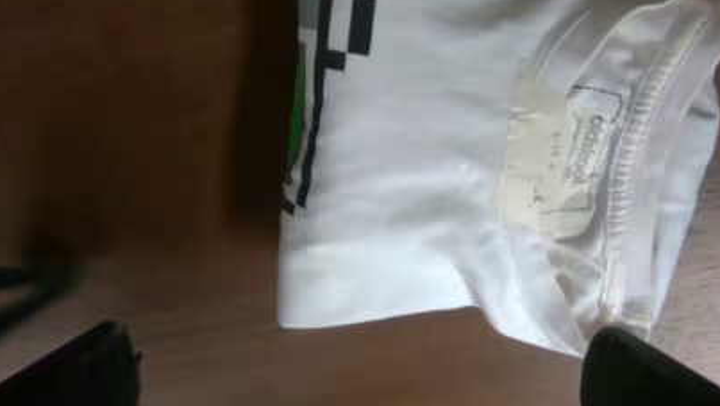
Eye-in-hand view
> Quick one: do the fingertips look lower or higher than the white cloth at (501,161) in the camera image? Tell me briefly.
In the camera image, the fingertips appear lower than the white cloth at (501,161).
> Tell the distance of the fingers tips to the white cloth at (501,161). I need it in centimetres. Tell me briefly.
About 19.1 centimeters.
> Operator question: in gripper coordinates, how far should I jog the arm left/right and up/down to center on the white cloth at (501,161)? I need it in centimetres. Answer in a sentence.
Move the gripper 6.5 centimeters to the right and 5.1 centimeters down.
